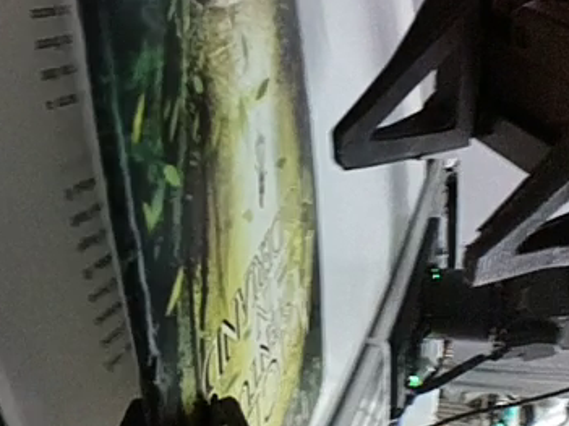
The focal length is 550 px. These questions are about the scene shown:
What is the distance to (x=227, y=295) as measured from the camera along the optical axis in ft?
0.444

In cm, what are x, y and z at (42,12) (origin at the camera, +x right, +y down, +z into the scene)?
(-4.3, -3.6, 8.8)

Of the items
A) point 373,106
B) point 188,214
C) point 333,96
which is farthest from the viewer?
point 333,96

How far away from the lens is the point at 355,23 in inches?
12.14

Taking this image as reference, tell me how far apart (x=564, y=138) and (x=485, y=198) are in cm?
49.7

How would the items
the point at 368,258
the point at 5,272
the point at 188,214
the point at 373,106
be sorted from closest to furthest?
the point at 5,272, the point at 188,214, the point at 373,106, the point at 368,258

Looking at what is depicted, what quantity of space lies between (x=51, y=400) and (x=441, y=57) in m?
0.163

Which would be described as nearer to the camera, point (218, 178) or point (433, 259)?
point (218, 178)

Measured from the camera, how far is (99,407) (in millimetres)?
111

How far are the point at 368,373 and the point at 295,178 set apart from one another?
0.200 meters

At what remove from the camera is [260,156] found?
0.159 m

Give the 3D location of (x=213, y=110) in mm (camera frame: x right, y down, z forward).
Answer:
(-17, -24, 127)

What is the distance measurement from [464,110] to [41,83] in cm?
16.3

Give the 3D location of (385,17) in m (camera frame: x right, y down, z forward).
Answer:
(0.077, -0.140, 0.383)

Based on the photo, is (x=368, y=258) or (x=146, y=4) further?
(x=368, y=258)

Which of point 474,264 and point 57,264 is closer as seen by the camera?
point 57,264

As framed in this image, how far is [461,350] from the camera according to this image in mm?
455

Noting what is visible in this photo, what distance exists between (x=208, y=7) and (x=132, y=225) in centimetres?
6.0

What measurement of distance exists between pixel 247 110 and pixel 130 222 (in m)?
0.063

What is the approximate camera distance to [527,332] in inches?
15.95

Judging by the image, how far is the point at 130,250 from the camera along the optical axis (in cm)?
9.5

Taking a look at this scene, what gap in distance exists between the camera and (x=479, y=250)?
0.140m

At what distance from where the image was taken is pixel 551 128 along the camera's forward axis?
0.593ft
